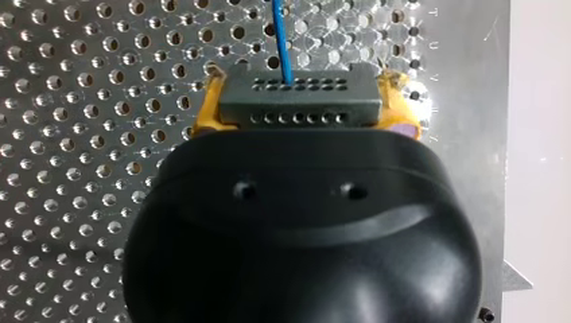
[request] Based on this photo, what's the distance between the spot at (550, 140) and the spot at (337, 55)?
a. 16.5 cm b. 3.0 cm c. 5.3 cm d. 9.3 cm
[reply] a
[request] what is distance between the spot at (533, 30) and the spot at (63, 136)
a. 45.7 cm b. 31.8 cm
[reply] b
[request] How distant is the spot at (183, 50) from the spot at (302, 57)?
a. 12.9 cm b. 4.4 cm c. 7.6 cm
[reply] c
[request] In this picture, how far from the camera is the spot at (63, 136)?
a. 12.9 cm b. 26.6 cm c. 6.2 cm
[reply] b
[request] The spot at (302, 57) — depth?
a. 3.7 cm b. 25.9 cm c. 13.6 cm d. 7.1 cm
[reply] b
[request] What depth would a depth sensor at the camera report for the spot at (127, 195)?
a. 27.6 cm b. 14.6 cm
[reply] a
